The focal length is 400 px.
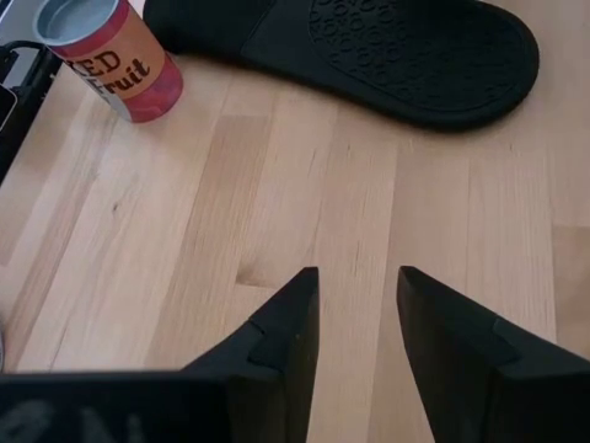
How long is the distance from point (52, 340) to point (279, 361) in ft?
0.904

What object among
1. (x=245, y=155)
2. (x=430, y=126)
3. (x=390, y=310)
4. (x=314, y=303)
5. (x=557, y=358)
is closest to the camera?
(x=557, y=358)

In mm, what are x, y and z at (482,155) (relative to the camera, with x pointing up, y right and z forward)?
(42, 121, 249)

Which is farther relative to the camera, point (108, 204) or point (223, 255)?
point (108, 204)

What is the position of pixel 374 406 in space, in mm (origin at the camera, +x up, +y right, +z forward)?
(-98, 42, 209)

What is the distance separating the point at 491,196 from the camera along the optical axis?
23.7cm

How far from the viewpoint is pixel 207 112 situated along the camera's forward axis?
1.064 feet

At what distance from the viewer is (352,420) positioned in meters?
0.209

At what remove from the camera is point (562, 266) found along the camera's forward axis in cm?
21.0

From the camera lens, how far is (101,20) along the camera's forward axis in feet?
0.916

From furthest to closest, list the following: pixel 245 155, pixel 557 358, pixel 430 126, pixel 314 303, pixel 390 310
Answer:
pixel 245 155, pixel 430 126, pixel 390 310, pixel 314 303, pixel 557 358

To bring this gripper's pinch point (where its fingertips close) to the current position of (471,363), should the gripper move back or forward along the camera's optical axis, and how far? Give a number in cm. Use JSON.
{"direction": "back", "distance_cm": 4.3}

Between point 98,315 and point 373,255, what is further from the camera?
point 98,315

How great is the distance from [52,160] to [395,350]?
1.023 feet

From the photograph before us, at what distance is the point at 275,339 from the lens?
0.066 meters

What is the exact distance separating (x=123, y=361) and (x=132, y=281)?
52mm

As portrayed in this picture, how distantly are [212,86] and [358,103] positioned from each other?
0.125 m

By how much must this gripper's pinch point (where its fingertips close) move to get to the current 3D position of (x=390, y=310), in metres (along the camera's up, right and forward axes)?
(-0.032, 0.036, 0.118)

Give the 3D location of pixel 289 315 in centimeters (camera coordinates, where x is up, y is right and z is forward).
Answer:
(-1.7, -0.1, 7.5)

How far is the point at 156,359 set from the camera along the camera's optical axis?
0.826 ft

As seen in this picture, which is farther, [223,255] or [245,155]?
[245,155]

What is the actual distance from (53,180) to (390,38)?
287 mm

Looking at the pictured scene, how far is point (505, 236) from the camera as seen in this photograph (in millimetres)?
225

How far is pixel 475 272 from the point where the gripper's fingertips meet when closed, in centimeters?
14.2

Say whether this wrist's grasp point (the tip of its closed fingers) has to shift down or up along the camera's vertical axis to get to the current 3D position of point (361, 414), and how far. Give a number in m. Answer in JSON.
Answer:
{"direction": "down", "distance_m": 0.083}

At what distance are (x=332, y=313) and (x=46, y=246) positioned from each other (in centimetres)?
22.3

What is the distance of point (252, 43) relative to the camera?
0.322m
